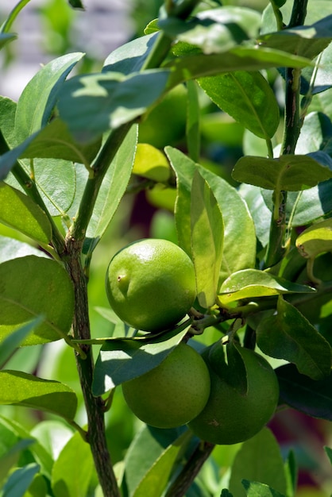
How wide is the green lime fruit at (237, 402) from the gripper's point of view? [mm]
50mm

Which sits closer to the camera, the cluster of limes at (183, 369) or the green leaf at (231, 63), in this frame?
the green leaf

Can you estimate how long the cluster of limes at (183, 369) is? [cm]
12.1cm

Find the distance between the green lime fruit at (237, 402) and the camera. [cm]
60.8cm

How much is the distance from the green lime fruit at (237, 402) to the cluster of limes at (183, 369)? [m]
0.043m

